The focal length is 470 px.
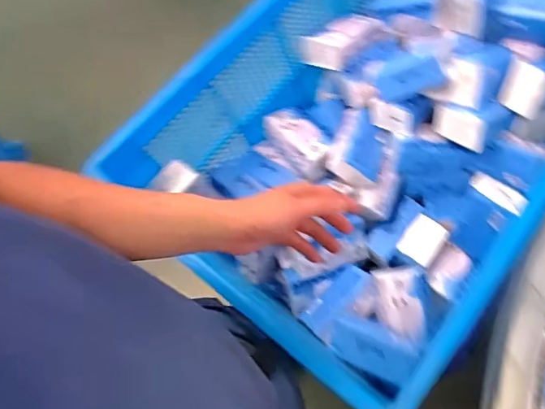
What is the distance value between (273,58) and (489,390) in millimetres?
640

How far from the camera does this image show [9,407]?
26.9cm

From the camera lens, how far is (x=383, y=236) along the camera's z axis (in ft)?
3.016

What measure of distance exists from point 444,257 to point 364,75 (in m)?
0.374

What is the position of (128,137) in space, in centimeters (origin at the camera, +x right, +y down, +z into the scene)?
(-20.6, -10.5, 75.1)

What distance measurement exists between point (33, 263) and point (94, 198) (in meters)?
0.150

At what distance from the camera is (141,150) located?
79.5 centimetres

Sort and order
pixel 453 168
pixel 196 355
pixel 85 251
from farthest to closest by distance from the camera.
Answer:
pixel 453 168 > pixel 196 355 > pixel 85 251

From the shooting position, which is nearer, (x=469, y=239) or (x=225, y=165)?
(x=469, y=239)

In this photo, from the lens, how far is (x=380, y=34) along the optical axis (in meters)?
0.890

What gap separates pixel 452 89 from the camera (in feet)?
2.576

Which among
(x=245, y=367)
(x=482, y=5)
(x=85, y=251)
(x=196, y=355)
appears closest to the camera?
(x=85, y=251)

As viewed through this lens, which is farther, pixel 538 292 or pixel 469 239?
pixel 469 239

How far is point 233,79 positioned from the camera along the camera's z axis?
0.835 metres

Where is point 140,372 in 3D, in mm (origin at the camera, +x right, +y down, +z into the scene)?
(-84, 110, 359)

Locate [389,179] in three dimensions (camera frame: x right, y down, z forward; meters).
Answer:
(0.234, -0.051, 0.909)

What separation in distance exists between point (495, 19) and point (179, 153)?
2.037 ft

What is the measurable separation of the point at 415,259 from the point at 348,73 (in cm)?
37.1

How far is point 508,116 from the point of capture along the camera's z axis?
0.780m

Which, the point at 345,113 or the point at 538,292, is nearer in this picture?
the point at 538,292

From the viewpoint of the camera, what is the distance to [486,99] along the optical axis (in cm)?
80.5

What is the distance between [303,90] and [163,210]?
56.8 cm

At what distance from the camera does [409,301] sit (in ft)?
2.715
